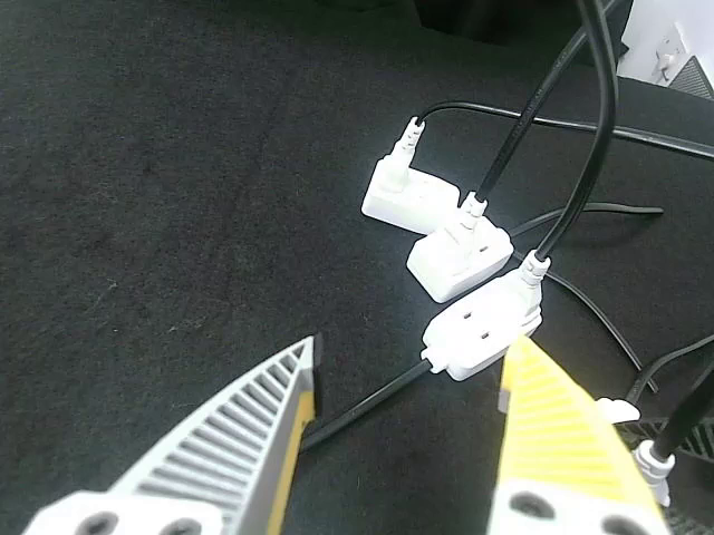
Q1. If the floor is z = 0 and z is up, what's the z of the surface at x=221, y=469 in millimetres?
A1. It's 116 millimeters up.

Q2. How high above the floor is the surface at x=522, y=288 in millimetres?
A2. It's 37 millimeters up.

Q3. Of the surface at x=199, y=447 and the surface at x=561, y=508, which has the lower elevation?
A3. The surface at x=199, y=447 is lower.

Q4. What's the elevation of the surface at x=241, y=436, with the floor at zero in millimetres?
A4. It's 113 millimeters up.

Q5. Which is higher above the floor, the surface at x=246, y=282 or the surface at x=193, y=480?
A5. It's the surface at x=193, y=480.

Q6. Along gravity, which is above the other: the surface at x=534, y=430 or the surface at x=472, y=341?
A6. It's the surface at x=534, y=430.

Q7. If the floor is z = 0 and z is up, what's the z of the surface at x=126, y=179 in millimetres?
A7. Its height is 0 millimeters.

